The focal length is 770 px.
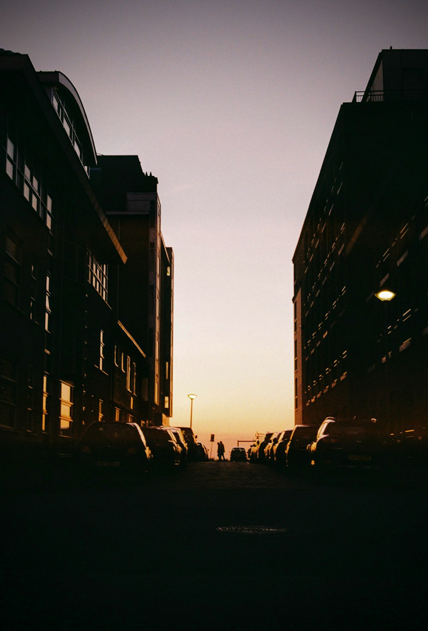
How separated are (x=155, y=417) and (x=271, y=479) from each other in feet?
185

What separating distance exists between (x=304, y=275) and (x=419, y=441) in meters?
50.6

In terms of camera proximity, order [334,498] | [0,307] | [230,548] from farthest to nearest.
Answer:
[0,307] → [334,498] → [230,548]

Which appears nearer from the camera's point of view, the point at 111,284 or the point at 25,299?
the point at 25,299

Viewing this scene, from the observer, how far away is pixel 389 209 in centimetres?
3728

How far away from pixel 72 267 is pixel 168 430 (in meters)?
8.58

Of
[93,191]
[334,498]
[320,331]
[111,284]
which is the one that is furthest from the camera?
[320,331]

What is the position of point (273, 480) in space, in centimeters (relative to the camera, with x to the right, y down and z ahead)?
(158, 439, 2038)

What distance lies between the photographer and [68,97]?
3144 centimetres

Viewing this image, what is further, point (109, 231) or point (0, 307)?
point (109, 231)

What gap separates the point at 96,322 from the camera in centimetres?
3719

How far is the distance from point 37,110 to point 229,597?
2115 centimetres

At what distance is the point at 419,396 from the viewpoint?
31.0 meters

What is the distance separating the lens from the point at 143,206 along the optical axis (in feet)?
232

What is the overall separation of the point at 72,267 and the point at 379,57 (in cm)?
2738

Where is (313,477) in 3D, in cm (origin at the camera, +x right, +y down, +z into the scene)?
(248, 407, 1923)

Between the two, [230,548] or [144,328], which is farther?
[144,328]

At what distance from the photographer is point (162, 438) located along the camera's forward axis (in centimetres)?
2494

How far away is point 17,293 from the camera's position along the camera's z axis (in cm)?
2375

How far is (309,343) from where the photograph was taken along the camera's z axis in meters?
70.3

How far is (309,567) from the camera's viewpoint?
6.33 m

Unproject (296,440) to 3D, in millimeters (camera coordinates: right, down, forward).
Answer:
(2664, 4027, 24719)

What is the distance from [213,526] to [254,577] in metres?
3.26
